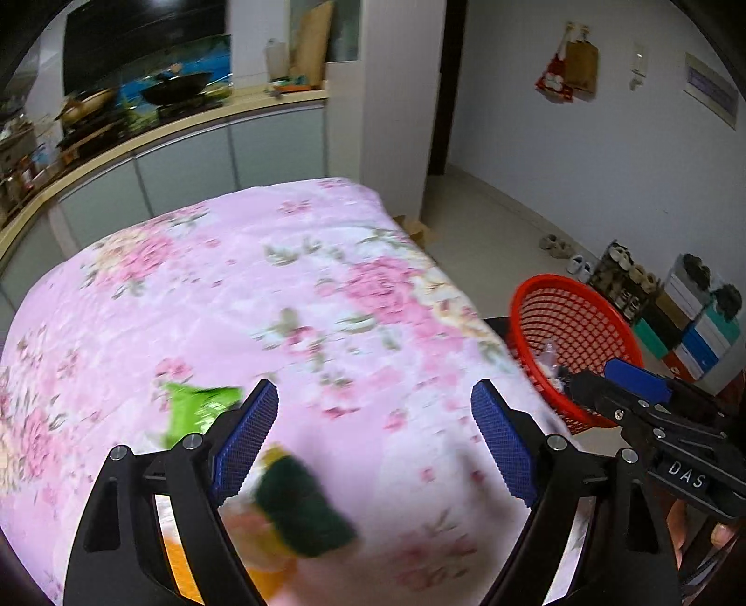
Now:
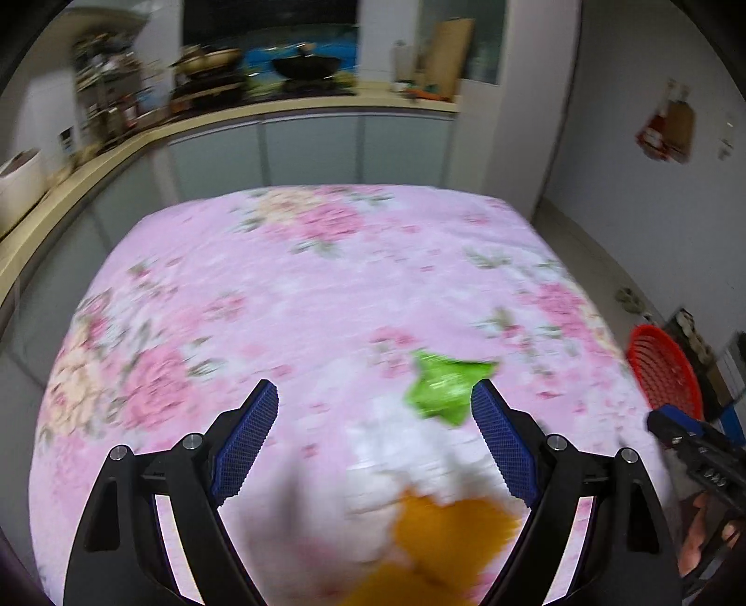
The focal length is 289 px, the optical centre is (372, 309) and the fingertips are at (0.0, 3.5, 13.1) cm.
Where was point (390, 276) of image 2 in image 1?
[180, 302]
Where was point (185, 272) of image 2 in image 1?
[47, 339]
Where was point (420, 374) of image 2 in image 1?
[175, 407]
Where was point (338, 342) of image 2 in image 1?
[131, 382]
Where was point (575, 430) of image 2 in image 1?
[383, 455]
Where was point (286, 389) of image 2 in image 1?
[96, 433]
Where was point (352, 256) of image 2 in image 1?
[155, 289]
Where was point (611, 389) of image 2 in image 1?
[457, 383]
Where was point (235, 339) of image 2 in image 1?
[72, 393]
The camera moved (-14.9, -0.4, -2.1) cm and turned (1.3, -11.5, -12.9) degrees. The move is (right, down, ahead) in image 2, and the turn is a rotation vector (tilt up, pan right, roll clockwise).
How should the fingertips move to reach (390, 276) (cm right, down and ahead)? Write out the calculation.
Match in image 1: (180, 302)
Lens distortion: too large to triangulate
Depth by eye ≈ 28.8 cm
Right of the camera = (x - centre x) × depth / focal length = (390 - 372) × 28.8 / 289 = 1.8 cm
Down from the camera = (y - centre y) × depth / focal length = (276 - 309) × 28.8 / 289 = -3.3 cm
Offset = (right, down, depth) - fingertips = (1.8, -3.3, 28.8) - (0.0, 3.5, 13.1) = (1.8, -6.8, 15.7) cm
Between the fingers? no
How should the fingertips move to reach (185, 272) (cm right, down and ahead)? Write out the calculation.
Match in image 1: (47, 339)
Lens distortion: too large to triangulate
Depth by eye ≈ 27.1 cm
Right of the camera ≈ -20.8 cm
Down from the camera ≈ -4.1 cm
Offset = (right, down, depth) - fingertips = (-20.8, -4.1, 27.1) - (0.0, 3.5, 13.1) = (-20.8, -7.6, 14.0) cm
Between the fingers? no
